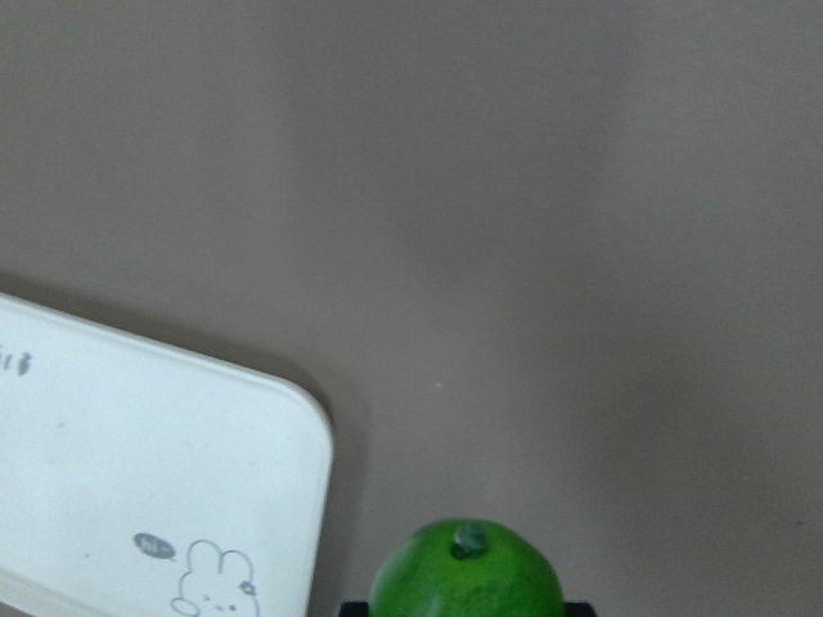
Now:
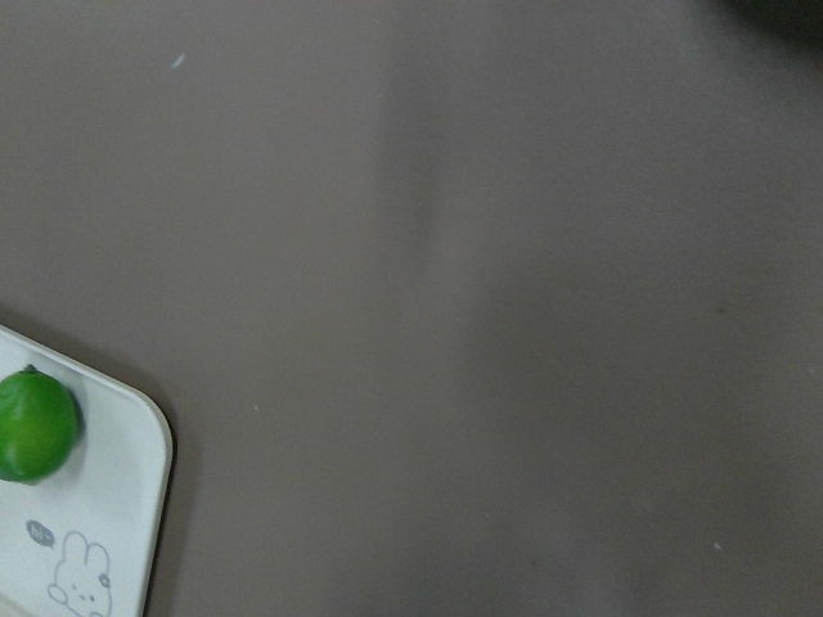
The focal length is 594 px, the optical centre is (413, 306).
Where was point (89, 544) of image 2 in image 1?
[223, 552]
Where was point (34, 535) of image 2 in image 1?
[145, 549]
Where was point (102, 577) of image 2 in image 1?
[244, 585]
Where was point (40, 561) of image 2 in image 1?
[157, 575]
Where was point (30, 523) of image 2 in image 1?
[139, 537]
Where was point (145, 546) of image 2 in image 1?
[308, 549]
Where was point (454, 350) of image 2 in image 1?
[715, 295]
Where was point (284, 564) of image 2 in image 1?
hidden
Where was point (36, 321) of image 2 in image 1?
[120, 306]
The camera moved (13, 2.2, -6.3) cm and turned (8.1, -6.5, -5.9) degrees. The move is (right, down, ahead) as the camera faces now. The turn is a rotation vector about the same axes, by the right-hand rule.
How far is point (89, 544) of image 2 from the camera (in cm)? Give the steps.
In image 1: (223, 552)
Lens distortion: small
Without the rotation = (223, 552) rotated by (-8.1, 6.5, 5.9) degrees = (255, 628)
Shift in x = 255 - 89 = 166 px
Pixels from centre = 255 - 413 = -158 px
Depth = (focal length × move right - pixels from centre × move ahead) / shift = (594 × 13 - (-158) × (-6.3)) / 166 = (7722 - 995.4) / 166 = 6726.6 / 166 = 40.5 cm
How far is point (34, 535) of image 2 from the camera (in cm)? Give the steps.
In image 1: (145, 549)
Lens distortion: small
Without the rotation = (145, 549) rotated by (-8.1, 6.5, 5.9) degrees = (180, 612)
Shift in x = 180 - 34 = 146 px
Pixels from centre = 180 - 413 = -233 px
Depth = (focal length × move right - pixels from centre × move ahead) / shift = (594 × 13 - (-233) × (-6.3)) / 146 = (7722 - 1467.9) / 146 = 6254.1 / 146 = 42.8 cm
